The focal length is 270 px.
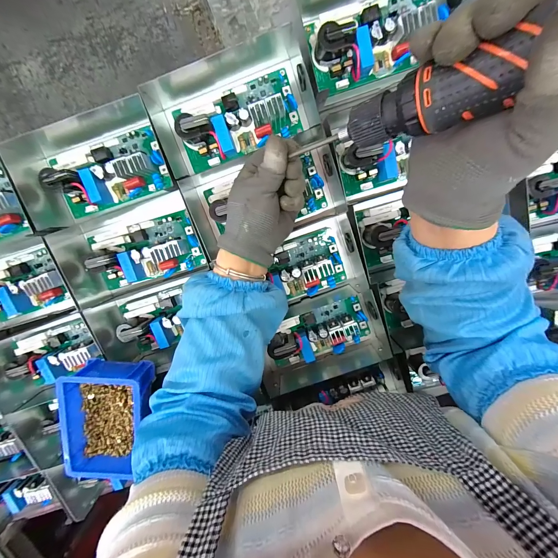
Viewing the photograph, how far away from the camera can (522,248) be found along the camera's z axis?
0.704ft

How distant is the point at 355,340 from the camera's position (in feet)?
1.366

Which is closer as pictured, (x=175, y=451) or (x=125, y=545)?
(x=125, y=545)

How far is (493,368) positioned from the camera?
24.3 centimetres

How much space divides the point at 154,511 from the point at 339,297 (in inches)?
12.40

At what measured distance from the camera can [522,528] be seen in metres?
0.153

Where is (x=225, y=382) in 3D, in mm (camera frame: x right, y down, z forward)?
(-59, 113, 296)

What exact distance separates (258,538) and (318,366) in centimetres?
27.3

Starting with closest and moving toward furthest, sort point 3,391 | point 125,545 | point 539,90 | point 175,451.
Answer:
1. point 539,90
2. point 125,545
3. point 175,451
4. point 3,391

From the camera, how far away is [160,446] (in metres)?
0.251

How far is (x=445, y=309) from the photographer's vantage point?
274 mm

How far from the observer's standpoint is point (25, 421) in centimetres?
43.9

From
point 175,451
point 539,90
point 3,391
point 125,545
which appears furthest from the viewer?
point 3,391

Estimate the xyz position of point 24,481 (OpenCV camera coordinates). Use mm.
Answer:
(-442, 352, 467)

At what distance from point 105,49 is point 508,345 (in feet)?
1.925

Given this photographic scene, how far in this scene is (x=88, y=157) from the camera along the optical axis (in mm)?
361

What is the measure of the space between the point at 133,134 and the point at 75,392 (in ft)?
1.129

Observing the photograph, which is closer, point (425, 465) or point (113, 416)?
point (425, 465)

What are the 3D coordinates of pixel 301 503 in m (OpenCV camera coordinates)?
(0.016, 0.163, 0.196)

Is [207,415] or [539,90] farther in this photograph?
[207,415]

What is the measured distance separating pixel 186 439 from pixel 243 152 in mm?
346

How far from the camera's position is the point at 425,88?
161 mm

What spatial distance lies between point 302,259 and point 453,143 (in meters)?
0.242
